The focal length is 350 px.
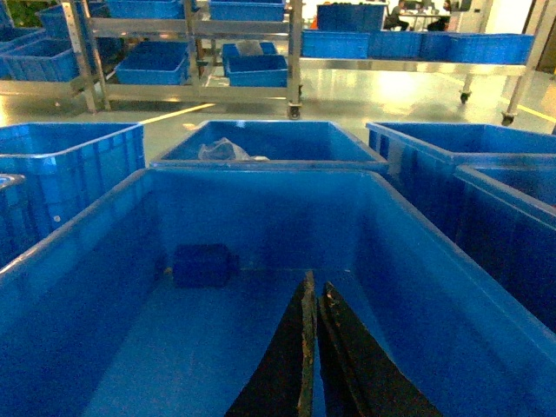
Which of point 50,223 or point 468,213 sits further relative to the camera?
point 50,223

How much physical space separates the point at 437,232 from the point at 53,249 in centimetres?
30.3

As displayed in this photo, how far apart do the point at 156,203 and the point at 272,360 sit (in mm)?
451

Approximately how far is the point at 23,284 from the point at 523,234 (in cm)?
44.9

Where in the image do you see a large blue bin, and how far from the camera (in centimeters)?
[103,217], 33.9 centimeters

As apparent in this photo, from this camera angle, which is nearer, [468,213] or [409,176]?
[468,213]

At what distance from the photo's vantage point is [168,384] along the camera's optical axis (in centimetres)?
33.9

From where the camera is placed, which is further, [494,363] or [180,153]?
[180,153]

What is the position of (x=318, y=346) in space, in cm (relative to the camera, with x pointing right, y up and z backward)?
(0.9, -3.3, -9.1)

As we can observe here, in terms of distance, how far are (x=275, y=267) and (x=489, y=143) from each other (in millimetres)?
740

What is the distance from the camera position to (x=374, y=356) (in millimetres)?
71

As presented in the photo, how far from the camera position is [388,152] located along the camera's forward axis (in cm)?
78.9

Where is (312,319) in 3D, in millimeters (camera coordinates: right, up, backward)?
(6, -24, -81)

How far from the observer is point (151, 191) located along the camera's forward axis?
467mm

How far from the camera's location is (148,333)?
0.401 m

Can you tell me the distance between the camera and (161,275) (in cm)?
50.0

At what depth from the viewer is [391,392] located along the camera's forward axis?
0.062 metres

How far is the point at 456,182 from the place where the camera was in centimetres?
50.1
